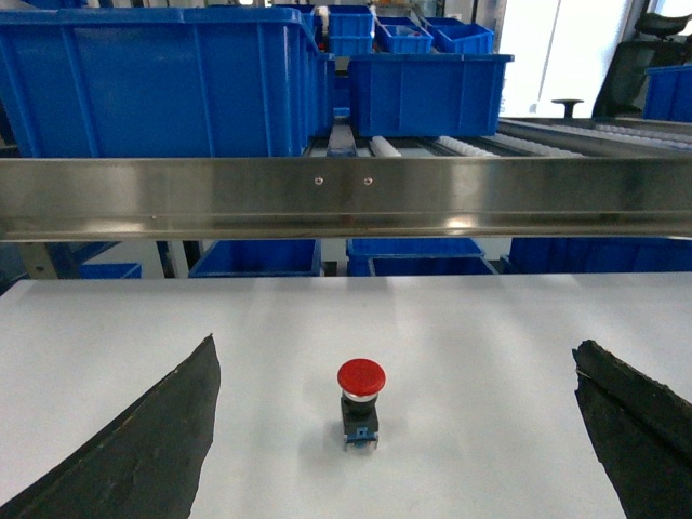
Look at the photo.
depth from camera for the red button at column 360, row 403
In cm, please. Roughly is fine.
35 cm

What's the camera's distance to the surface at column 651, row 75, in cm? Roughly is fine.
130 cm

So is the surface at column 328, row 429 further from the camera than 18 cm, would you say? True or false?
true

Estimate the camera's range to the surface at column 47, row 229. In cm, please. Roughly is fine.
54 cm

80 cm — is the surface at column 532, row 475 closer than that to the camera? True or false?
true

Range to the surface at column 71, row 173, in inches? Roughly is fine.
19 in

